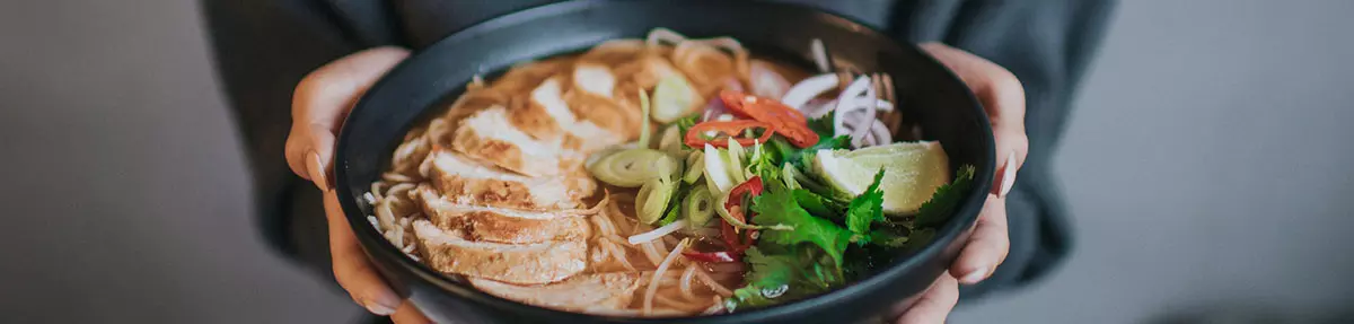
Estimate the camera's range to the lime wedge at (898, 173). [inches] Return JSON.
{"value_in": 13.6}
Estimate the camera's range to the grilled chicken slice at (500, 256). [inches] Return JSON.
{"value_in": 12.9}
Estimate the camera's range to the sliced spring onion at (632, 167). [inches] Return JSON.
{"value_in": 14.6}
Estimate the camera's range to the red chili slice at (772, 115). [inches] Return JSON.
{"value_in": 15.2}
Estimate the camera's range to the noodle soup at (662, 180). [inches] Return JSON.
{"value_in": 13.6}
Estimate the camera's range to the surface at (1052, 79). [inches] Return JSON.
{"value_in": 20.1}
